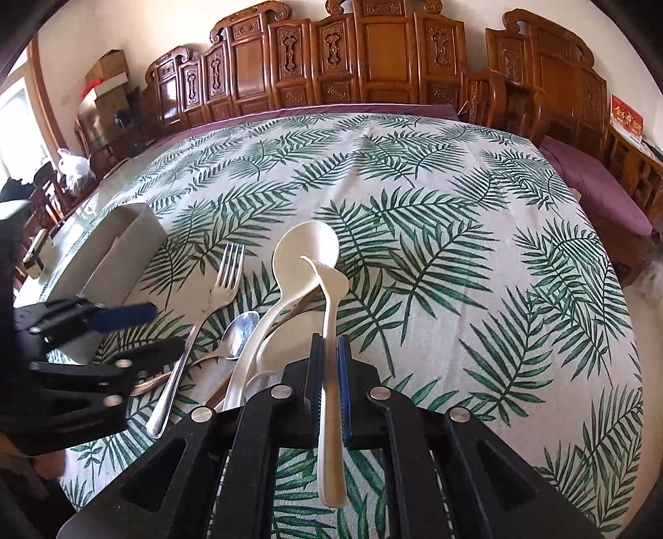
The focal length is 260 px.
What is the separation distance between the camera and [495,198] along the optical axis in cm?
24.3

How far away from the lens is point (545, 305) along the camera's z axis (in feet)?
0.51

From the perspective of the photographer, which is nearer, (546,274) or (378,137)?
(546,274)

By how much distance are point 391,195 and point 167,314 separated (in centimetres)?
25.8

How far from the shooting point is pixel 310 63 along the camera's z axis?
0.88 metres

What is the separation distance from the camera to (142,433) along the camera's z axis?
0.13 m

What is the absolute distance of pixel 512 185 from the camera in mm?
260

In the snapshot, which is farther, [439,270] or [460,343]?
[439,270]

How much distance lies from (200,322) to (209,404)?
0.07 metres

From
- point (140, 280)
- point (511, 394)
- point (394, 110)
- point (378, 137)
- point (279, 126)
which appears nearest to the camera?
point (511, 394)

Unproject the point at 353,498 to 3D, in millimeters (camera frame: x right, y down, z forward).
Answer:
(13, 122, 103)

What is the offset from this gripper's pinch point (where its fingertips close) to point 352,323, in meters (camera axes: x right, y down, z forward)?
(0.014, -0.006, 0.046)

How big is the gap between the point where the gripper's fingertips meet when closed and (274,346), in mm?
39

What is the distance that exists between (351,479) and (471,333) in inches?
4.82

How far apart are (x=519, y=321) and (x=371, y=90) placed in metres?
1.15

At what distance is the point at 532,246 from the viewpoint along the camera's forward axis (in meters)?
0.19

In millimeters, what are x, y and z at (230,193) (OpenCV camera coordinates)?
(-137, -118, 317)

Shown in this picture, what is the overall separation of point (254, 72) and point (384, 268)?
138.7cm

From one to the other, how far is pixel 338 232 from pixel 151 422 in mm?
232

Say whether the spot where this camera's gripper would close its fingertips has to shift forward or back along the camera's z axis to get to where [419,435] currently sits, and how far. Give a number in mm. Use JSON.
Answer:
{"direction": "back", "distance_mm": 74}

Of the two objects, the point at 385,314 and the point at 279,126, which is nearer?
the point at 385,314

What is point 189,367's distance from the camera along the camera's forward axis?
16.5 centimetres

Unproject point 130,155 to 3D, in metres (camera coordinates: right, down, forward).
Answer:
(-1.403, -0.877, 1.222)

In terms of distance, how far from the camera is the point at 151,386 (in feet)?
0.51

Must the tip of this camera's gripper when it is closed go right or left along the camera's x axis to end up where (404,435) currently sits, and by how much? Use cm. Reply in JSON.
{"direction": "right", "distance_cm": 1.8}

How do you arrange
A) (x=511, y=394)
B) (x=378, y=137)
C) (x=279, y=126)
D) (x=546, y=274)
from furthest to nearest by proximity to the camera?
(x=279, y=126) → (x=378, y=137) → (x=546, y=274) → (x=511, y=394)

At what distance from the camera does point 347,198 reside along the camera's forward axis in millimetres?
267
